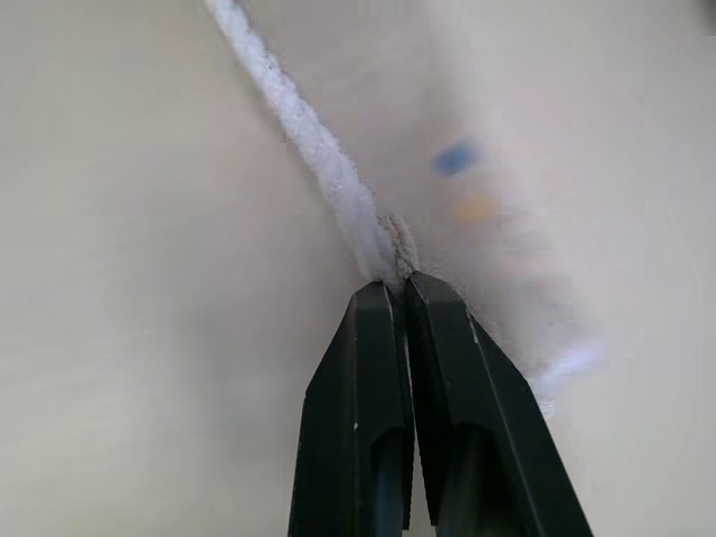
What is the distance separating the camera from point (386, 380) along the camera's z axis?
0.207ft

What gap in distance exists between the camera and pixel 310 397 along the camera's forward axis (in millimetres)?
64

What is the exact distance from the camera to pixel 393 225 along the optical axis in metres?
0.102

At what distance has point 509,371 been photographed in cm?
6.5

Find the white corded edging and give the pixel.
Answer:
(326, 168)

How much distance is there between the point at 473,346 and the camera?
6.7 centimetres

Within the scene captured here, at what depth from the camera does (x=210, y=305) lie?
11.0 cm

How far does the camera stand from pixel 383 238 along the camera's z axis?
0.323ft

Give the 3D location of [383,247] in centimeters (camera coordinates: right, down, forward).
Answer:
(0.7, -0.4, 9.8)

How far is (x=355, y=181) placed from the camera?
106 mm

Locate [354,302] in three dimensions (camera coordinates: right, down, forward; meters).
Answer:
(0.000, 0.006, 0.080)
